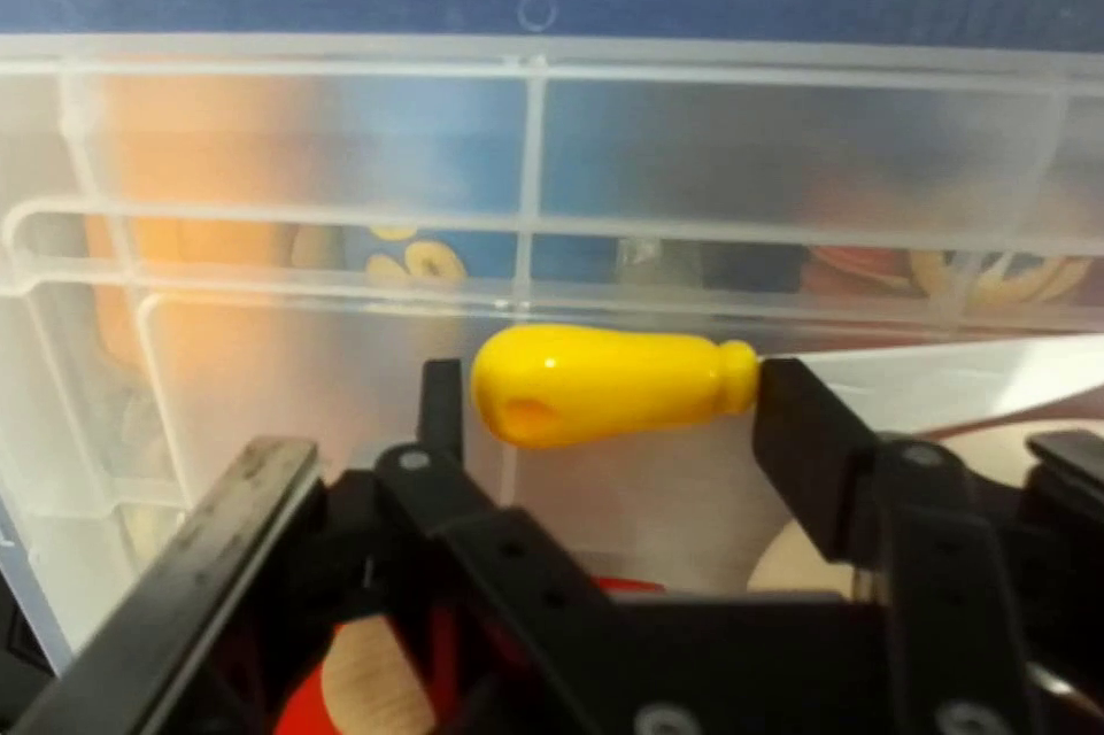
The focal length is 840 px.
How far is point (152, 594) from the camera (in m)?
0.093
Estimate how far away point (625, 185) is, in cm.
15.5
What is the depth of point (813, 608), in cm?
9.2
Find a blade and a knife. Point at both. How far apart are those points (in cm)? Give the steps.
Blade: pixel (1000, 372), depth ≈ 16.8 cm
Knife: pixel (701, 381), depth ≈ 16.0 cm
Difference across the image ≈ 6.1 cm
Depth difference = 16.8 - 16.0 = 0.8 cm
Distance = sqrt(difference across the image^2 + depth difference^2) = sqrt(6.1^2 + 0.8^2) = 6.2 cm
